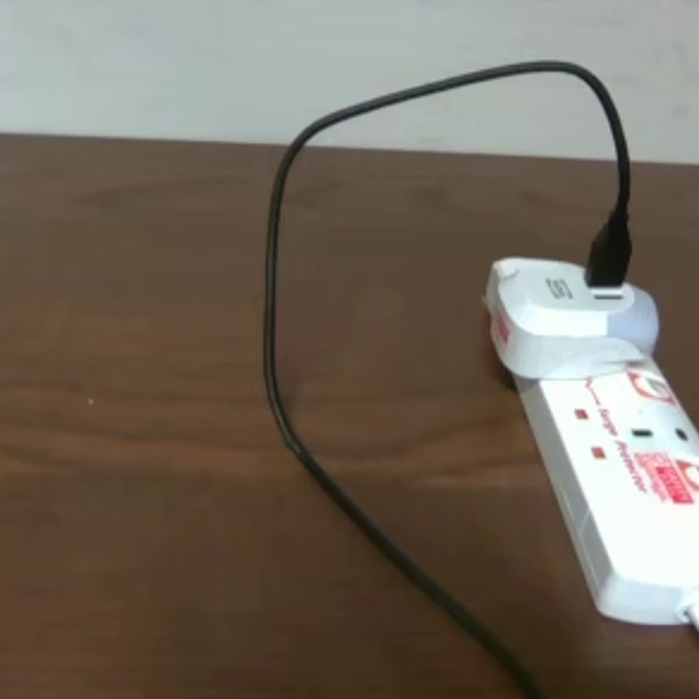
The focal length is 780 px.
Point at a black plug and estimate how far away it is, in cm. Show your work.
Position in the image: (611, 242)
Edge pixels: (603, 288), (619, 206)
Size in pixels = √((619 − 603)² + (288 − 206)²) = 84 px
Actual size ≈ 3.8 cm
Depth = focal length × actual size ÷ size in pixels = 780 × 3.8 ÷ 84 = 35.3 cm
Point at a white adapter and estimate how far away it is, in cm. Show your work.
Position in the image: (575, 331)
Edge pixels: (550, 262), (688, 620)
Size in pixels = √((688 − 550)² + (620 − 262)²) = 384 px
Actual size ≈ 15.7 cm
Depth = focal length × actual size ÷ size in pixels = 780 × 15.7 ÷ 384 = 31.9 cm
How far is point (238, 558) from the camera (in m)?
0.29
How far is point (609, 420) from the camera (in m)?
0.33
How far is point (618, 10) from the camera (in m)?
0.57
